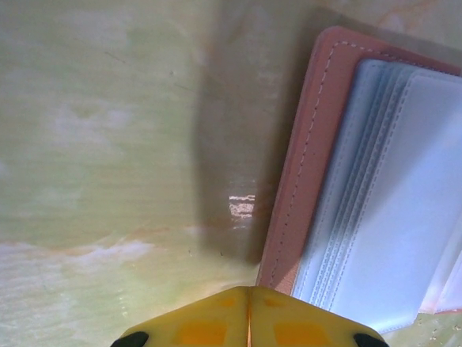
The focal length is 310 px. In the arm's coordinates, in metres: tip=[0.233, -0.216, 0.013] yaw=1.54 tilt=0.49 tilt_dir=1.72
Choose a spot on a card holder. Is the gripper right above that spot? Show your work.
Card holder: at (404, 194)
Spot straight below the gripper: (245, 276)
Offset right in the picture ≈ 0.046 m
Offset up in the picture ≈ 0.026 m
Picture right, in the arm's axes = (cos(yaw), sin(yaw)) = (cos(1.54), sin(1.54)) = (0.031, 1.000)
Picture up, in the arm's axes = (-sin(yaw), cos(yaw)) = (-1.000, 0.031)
Move = offset right · picture right + offset up · picture up = 0.046 · (0.031, 1.000) + 0.026 · (-1.000, 0.031) = (-0.025, 0.047) m
Target = tip + move = (0.233, -0.216) + (-0.025, 0.047) = (0.208, -0.169) m
Length of the move = √((-0.025)² + 0.047²) = 0.053 m
Lined up (within 0.02 m)? 0.053 ≥ 0.02, so no
